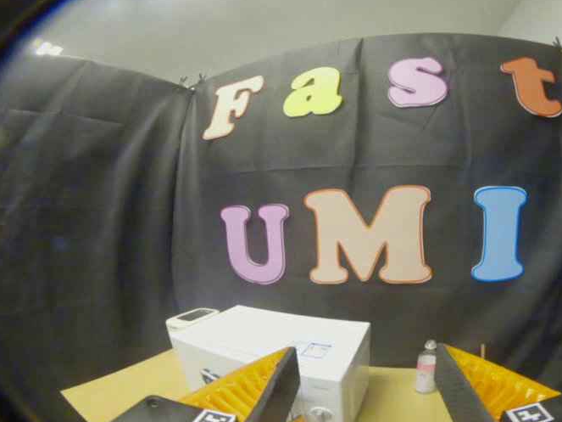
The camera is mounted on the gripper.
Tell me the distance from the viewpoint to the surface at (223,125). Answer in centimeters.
108.0 centimeters.

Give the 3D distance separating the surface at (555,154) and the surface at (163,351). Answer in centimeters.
168.2 centimeters.

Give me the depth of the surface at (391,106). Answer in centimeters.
73.1 centimeters.

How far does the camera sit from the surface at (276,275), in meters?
0.881 meters.

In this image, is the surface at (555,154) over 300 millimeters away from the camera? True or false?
True.

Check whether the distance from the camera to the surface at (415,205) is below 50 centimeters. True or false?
False.

